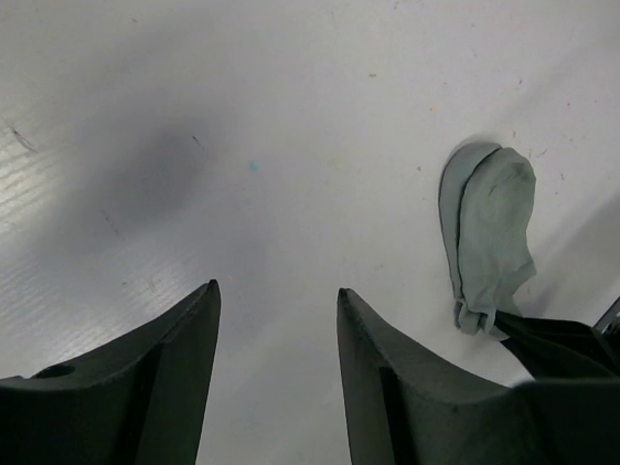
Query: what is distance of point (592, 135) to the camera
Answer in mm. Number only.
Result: 414
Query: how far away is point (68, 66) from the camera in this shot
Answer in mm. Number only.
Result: 207
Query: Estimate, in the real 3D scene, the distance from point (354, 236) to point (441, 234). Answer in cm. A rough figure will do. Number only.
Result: 8
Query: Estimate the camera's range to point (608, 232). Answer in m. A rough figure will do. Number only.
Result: 0.45
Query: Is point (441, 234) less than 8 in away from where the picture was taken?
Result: no
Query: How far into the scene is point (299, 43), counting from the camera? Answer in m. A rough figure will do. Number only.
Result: 0.26
